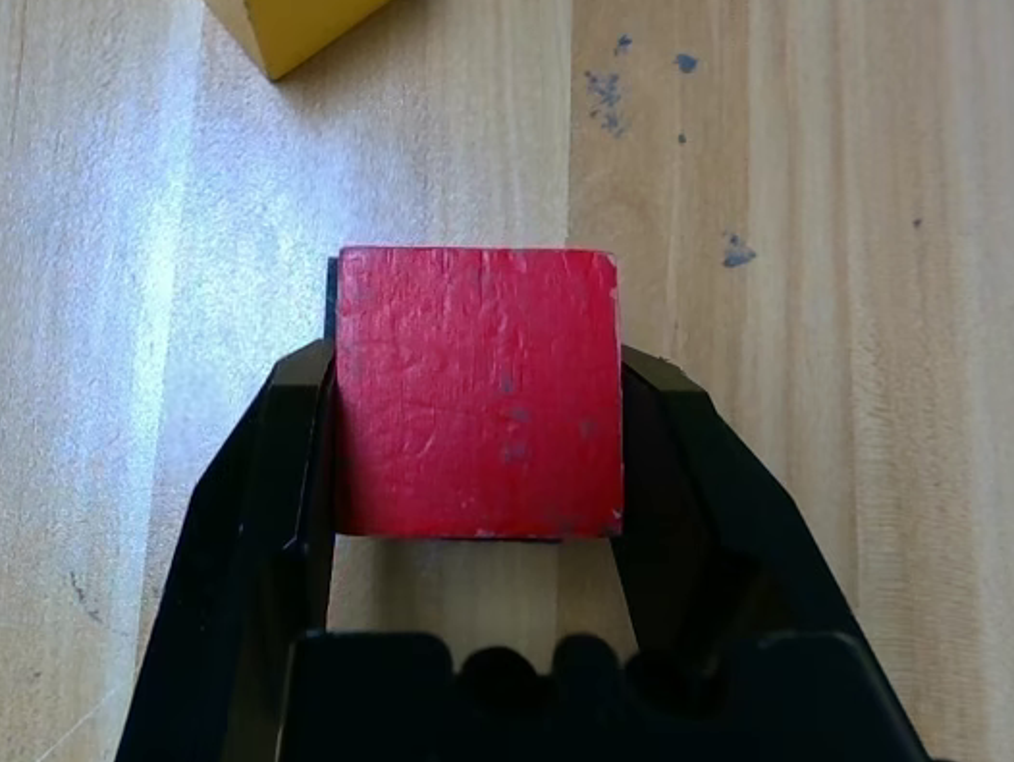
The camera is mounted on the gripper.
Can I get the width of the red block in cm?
4.0 cm or so.
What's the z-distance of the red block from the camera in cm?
Close to 11.0 cm.
